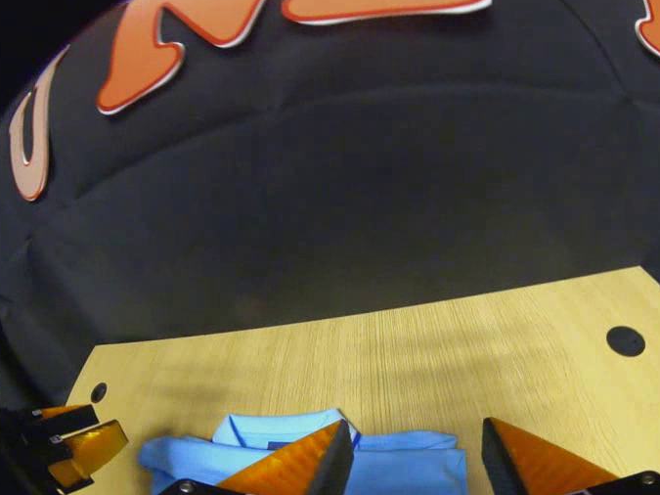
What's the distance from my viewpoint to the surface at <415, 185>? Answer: about 274 mm
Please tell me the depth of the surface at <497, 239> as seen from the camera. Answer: about 304 mm
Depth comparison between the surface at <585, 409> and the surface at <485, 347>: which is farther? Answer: the surface at <485, 347>
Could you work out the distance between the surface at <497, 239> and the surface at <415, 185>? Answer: about 119 mm
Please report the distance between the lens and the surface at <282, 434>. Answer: about 262 mm
